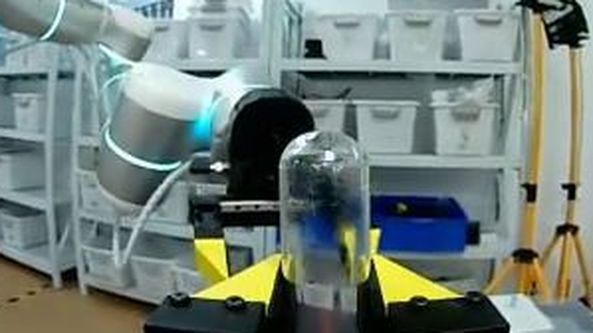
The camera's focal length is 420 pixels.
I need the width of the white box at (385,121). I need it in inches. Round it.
10 in
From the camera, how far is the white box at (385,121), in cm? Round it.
183 cm
